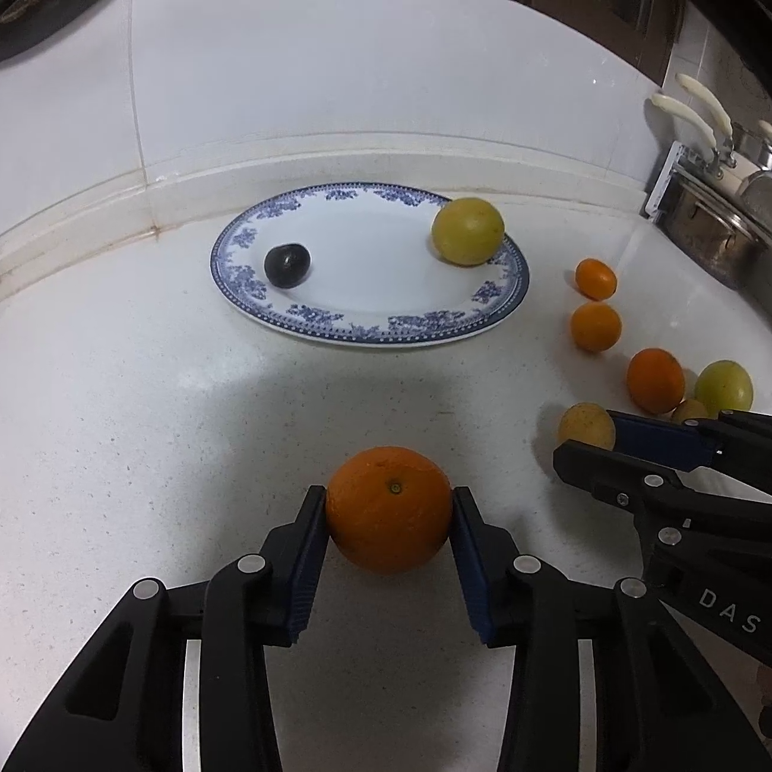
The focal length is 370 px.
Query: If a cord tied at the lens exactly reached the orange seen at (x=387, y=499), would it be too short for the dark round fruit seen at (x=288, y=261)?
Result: yes
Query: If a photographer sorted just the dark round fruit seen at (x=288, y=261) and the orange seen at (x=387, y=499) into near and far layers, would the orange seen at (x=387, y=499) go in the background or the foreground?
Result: the foreground
